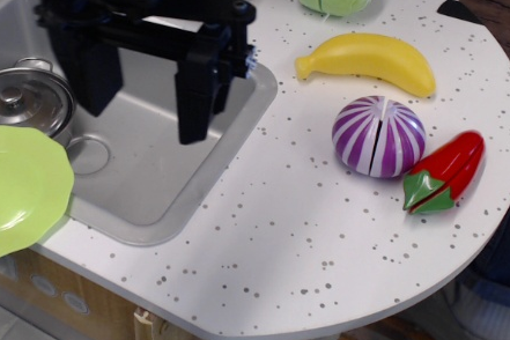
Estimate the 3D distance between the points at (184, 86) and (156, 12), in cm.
3.2
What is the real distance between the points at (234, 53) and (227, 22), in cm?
1.6
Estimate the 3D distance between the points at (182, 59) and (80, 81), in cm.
6.0
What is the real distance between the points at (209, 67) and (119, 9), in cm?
4.1
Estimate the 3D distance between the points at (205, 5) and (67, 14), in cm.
6.3
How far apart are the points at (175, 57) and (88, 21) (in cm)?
4.8
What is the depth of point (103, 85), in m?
0.324
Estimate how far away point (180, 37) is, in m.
0.280
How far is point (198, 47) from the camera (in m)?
0.267
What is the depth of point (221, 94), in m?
0.304
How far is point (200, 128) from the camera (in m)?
0.291
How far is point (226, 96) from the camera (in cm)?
30.4
